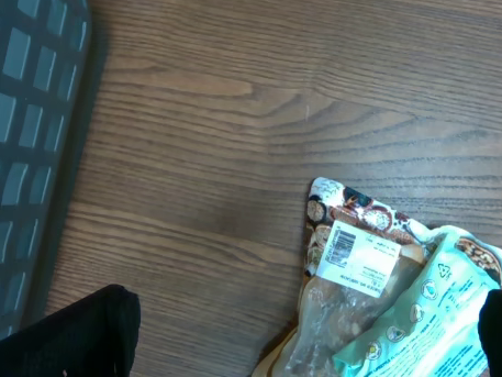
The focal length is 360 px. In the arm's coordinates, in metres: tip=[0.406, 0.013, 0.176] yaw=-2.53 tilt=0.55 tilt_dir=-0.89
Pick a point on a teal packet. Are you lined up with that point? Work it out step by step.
Teal packet: pixel (421, 342)
Where the gripper would land: (312, 250)
Error right in the image ≈ 0.068 m
Error up in the image ≈ -0.054 m
Image right, in the arm's axes = (cos(yaw), sin(yaw)) = (cos(-2.53), sin(-2.53)) = (-0.819, -0.574)
Image up, in the arm's axes = (-sin(yaw), cos(yaw)) = (0.574, -0.819)
Move = error right * image right + error up * image up = 0.068 * (-0.819, -0.574) + (-0.054) * (0.574, -0.819) = (-0.087, 0.005) m
Target = tip + move = (0.406, 0.013) + (-0.087, 0.005) = (0.319, 0.018) m
Length of the move = sqrt((-0.087)^2 + 0.005^2) = 0.087 m
Lined up (within 0.02 m)? 0.087 >= 0.02, so no
